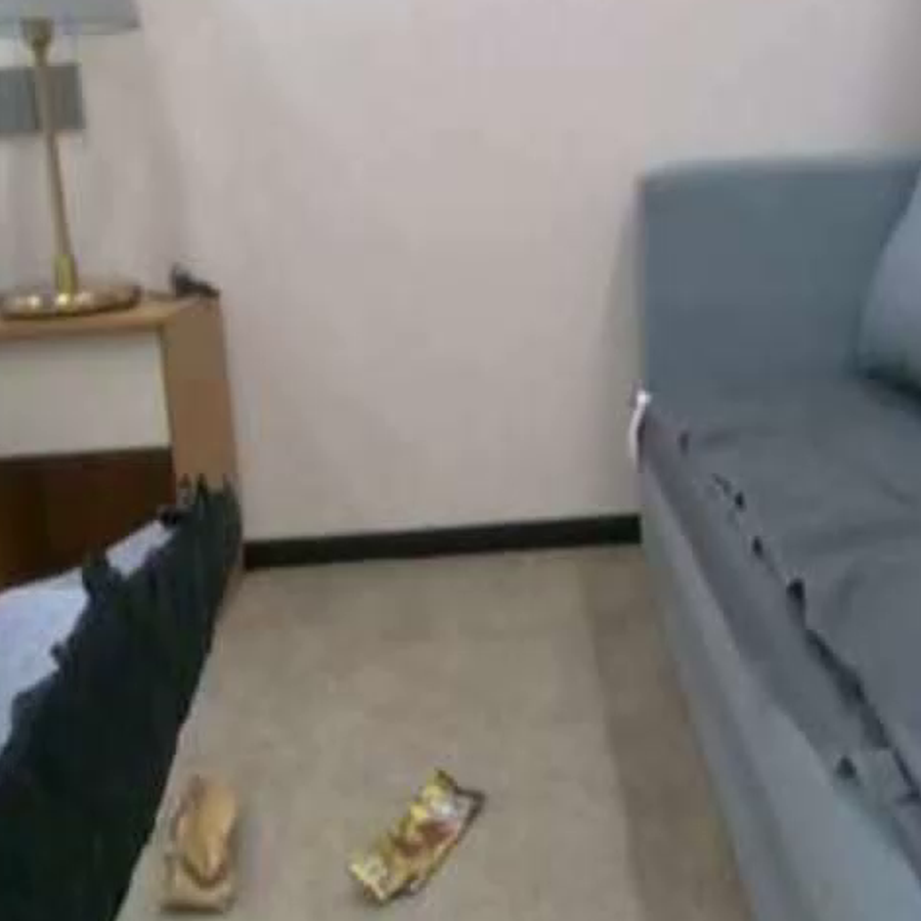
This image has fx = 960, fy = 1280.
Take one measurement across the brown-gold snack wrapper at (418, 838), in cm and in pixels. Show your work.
Physical span ≈ 18.8 cm
Edge pixels: (367, 894), (466, 788)
Span in the image = √((466 − 367)² + (894 − 788)²) = 145 px
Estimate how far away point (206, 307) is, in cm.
176.9
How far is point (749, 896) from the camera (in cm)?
102.8
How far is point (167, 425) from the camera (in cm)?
158.3
